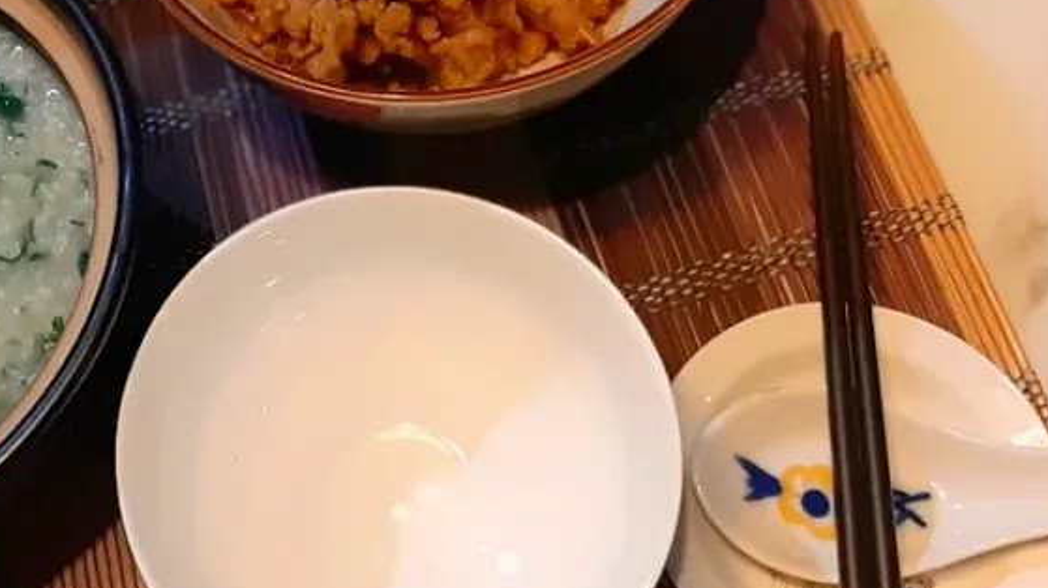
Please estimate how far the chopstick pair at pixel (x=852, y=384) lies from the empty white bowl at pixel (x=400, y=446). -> approximately 120 millimeters
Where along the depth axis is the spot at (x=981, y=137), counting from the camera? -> approximately 612 millimeters
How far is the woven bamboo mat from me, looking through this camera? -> approximately 620 millimeters
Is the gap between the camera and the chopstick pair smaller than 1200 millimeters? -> yes
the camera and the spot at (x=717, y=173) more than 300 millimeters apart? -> yes
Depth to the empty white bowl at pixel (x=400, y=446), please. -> approximately 567 millimeters
